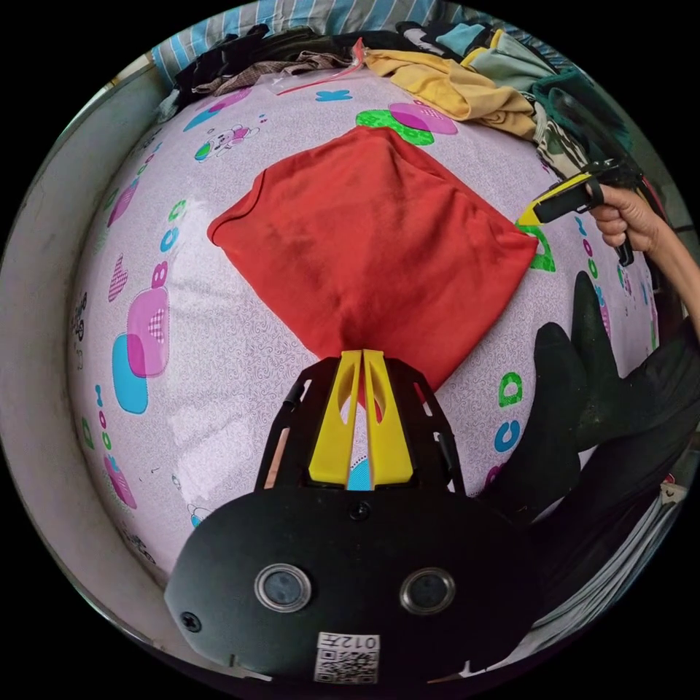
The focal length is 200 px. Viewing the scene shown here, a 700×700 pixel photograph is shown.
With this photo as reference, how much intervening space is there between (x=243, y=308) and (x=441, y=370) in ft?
0.675

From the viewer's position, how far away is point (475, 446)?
0.191m

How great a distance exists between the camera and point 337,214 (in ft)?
0.542

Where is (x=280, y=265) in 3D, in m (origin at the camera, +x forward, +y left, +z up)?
(0.161, 0.063, 0.077)

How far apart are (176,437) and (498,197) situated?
1.794 feet

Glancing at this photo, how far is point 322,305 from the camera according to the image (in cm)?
16.4

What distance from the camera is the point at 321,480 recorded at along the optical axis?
6.1cm

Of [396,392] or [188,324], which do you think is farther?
[188,324]

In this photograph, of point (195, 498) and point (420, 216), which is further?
point (195, 498)

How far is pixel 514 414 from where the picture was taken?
19.0cm

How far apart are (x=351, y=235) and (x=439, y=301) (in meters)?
0.099

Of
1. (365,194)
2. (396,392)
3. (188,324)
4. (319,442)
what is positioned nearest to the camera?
(319,442)

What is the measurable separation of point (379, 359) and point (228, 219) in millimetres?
213

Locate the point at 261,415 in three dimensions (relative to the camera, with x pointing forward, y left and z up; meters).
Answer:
(0.197, 0.096, -0.062)

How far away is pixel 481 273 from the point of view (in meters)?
0.174

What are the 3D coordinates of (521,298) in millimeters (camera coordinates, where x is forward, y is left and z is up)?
(190, -202, 68)

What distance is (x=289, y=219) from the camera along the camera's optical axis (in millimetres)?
170

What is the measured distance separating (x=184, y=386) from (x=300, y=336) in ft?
0.555

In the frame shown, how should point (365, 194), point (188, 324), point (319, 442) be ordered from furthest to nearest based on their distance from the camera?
point (188, 324) > point (365, 194) > point (319, 442)

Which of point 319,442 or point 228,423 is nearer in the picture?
point 319,442

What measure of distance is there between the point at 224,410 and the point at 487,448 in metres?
0.300

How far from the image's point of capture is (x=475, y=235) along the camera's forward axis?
17.0 centimetres

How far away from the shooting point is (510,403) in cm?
19.0
